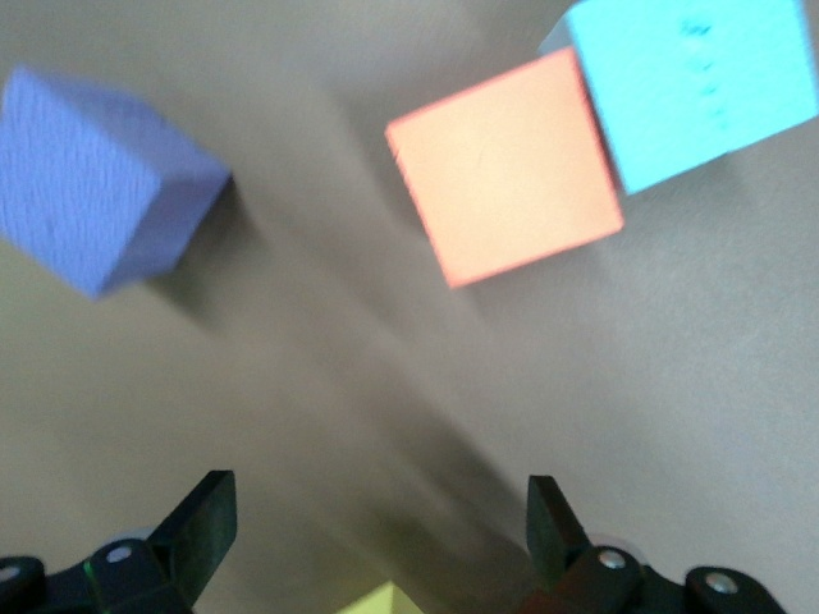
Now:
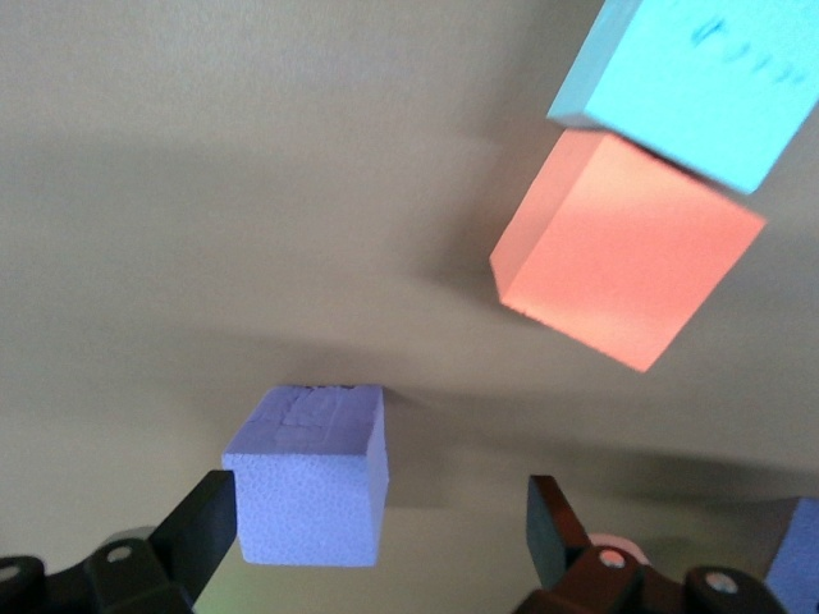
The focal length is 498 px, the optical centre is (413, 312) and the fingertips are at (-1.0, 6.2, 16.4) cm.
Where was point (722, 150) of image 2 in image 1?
[635, 138]
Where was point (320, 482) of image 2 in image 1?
[100, 174]
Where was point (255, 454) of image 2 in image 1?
[53, 94]
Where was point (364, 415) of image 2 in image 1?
[193, 172]
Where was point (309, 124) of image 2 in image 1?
out of view
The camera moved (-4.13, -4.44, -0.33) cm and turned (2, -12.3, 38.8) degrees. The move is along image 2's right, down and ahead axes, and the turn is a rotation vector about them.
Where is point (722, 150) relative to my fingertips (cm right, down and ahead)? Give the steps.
Same point in image 1: (635, 138)
Lens distortion: small
Without the rotation = (635, 138) rotated by (-2, 12.3, -38.8) degrees = (590, -3)
Shift in y = -3 − 150 = -153 px
Pixels from centre = -3 − 312 = -315 px
Depth = (focal length × move down − pixels from centre × move ahead) ÷ shift = (498 × (-4.44) − (-315) × (-0.33)) ÷ (-153) = (-2211.12 − 103.95) ÷ (-153) = -2315.07 ÷ (-153) = 15.1 cm
Right of the camera ≈ 9.5 cm
Down from the camera ≈ -5.0 cm
From the fingertips = (right, down, depth) − fingertips = (9.5, -5.0, 15.1) − (-1.0, 6.2, 16.4) = (10.5, -11.2, -1.3) cm
Between the fingers? no
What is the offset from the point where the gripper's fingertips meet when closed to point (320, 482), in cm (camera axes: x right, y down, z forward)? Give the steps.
Same point in image 1: (100, 174)
Lens distortion: small
Without the rotation = (100, 174) rotated by (-2, 12.3, -38.8) degrees = (218, 374)
Shift in y = 374 − 482 = -108 px
Pixels from centre = 374 − 312 = 62 px
Depth = (focal length × move down − pixels from centre × move ahead) ÷ shift = (498 × (-4.44) − 62 × (-0.33)) ÷ (-108) = (-2211.12 − (-20.46)) ÷ (-108) = -2190.66 ÷ (-108) = 20.3 cm
Right of the camera = (x − centre x) × depth ÷ focal length = (320 − 413) × 20.3 ÷ 498 = -3.8 cm
Down from the camera = (y − centre y) × depth ÷ focal length = (482 − 312) × 20.3 ÷ 498 = 6.9 cm
From the fingertips = (right, down, depth) − fingertips = (-3.8, 6.9, 20.3) − (-1.0, 6.2, 16.4) = (-2.8, 0.7, 3.9) cm
Between the fingers? no
